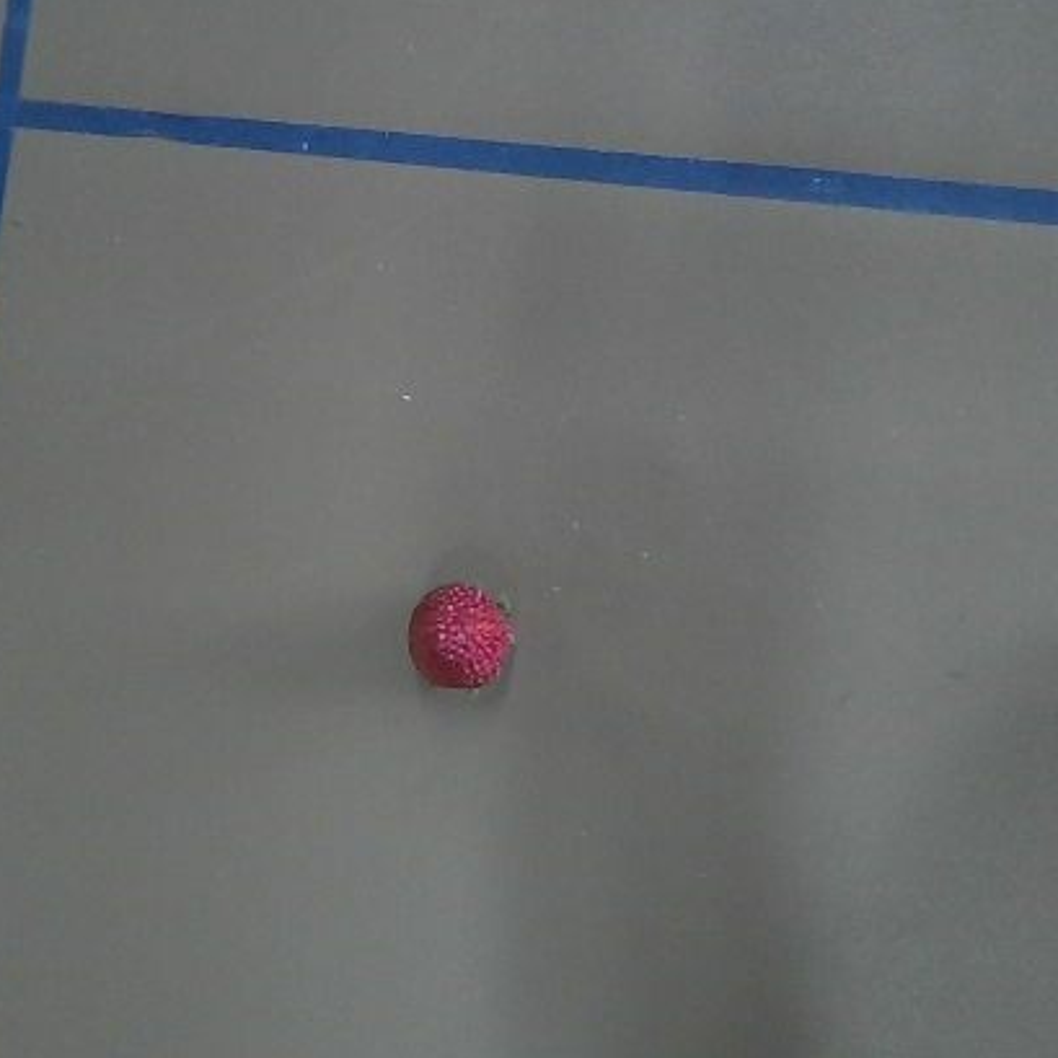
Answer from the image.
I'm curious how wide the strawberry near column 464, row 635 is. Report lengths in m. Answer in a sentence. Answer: The real width of the strawberry near column 464, row 635 is roughly 0.032 metres.
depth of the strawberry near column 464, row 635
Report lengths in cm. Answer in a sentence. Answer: The range from the camera to the strawberry near column 464, row 635 is 35.2 centimetres.
